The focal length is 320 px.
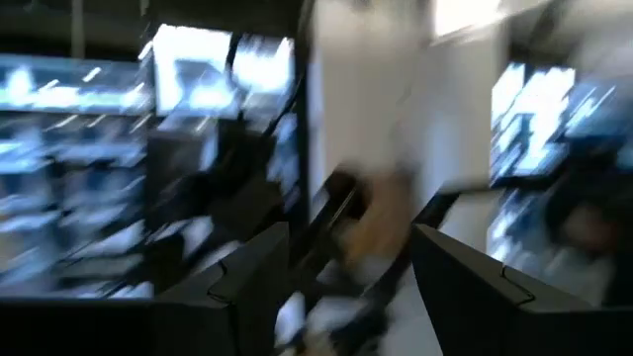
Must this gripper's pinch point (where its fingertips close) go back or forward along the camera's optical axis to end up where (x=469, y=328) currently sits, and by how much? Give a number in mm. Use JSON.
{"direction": "back", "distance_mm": 38}

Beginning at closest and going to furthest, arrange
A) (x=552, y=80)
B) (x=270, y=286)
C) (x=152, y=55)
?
1. (x=270, y=286)
2. (x=152, y=55)
3. (x=552, y=80)

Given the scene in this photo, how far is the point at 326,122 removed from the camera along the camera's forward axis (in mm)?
3446

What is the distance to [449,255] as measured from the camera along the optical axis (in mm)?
81

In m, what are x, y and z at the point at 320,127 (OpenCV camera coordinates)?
(0.016, -0.583, 3.452)

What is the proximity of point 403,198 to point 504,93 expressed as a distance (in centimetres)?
149.3

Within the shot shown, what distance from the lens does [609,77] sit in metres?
3.26

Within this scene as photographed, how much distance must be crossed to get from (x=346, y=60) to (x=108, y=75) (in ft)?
7.25

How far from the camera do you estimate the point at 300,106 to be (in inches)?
30.46

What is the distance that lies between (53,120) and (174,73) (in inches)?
39.92

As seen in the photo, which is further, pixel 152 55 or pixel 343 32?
pixel 343 32

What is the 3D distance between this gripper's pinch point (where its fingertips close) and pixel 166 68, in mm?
3051

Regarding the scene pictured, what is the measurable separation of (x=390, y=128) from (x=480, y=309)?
139.67 inches

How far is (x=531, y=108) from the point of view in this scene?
10.697 ft

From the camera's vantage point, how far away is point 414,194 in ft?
11.66

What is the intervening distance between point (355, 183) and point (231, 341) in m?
0.27

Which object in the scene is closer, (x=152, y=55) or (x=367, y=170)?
(x=152, y=55)

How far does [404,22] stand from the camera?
3318 millimetres

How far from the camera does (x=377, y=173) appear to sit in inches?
140.65

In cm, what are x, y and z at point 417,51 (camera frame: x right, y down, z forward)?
(103.1, -135.5, 333.9)

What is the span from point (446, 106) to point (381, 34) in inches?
40.00

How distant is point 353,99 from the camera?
3.42 m

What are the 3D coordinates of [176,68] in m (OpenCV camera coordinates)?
(-1.209, -0.952, 2.693)

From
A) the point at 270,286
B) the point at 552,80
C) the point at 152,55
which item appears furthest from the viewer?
the point at 552,80

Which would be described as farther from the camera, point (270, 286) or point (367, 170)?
point (367, 170)

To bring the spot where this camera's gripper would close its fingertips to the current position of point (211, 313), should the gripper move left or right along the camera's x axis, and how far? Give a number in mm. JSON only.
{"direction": "left", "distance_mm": 27}

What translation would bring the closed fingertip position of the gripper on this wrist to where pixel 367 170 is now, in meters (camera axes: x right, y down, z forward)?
(0.512, -0.135, 3.386)
